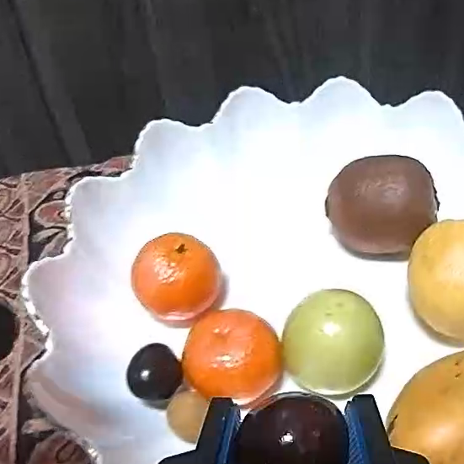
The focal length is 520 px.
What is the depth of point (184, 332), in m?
0.270
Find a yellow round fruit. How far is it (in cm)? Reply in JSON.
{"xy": [462, 274], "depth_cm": 22.7}
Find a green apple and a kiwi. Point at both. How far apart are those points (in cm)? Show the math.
Green apple: pixel (332, 332), depth ≈ 22.0 cm
Kiwi: pixel (383, 199), depth ≈ 26.9 cm
Gap in the image plane ≈ 7.1 cm
Depth gap = 26.9 - 22.0 = 4.9 cm
Distance = √(gap in the image plane² + depth gap²) = √(7.1² + 4.9²) = 8.6 cm
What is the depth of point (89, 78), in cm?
42.2
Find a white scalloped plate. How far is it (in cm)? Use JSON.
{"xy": [242, 179], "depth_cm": 31.7}
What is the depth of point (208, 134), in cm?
31.0
